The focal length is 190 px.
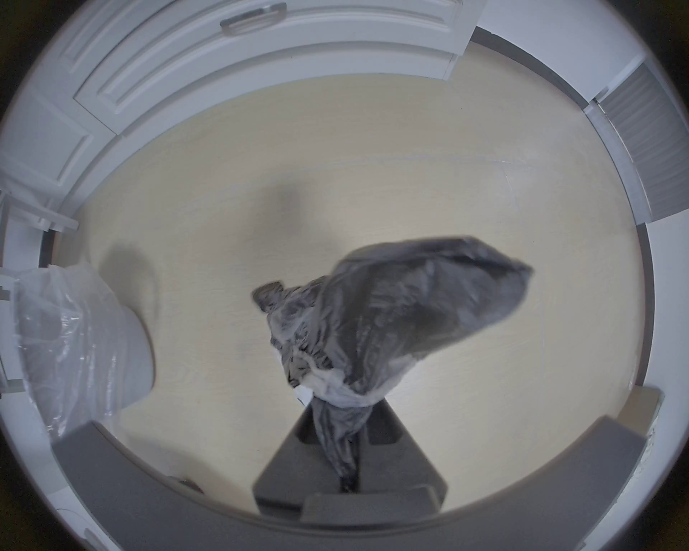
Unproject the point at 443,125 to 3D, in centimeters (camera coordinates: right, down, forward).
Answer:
(18.3, -28.1, 26.2)

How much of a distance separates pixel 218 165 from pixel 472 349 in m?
0.49

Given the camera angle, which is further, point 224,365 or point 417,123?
point 417,123

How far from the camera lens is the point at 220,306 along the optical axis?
228 millimetres

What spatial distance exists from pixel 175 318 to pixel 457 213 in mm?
463

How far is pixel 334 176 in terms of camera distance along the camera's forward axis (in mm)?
247

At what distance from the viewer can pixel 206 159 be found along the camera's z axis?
0.825 ft

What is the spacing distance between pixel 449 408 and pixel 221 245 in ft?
1.33

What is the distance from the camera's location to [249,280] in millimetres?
231

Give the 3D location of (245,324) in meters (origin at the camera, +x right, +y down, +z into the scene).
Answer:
(-0.132, 0.064, 0.226)

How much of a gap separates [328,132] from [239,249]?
0.23 m

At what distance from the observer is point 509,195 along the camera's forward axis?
25.0cm

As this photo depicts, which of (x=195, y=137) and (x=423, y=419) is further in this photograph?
(x=195, y=137)

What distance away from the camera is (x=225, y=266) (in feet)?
0.77

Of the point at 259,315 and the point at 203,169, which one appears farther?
the point at 203,169

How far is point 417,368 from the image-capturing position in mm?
220

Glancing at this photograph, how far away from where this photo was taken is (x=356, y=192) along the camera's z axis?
0.24 meters

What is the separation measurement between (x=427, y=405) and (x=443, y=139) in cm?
42.8

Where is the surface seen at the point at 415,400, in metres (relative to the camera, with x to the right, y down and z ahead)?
(0.096, 0.170, 0.215)

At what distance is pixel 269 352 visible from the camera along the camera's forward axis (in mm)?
222
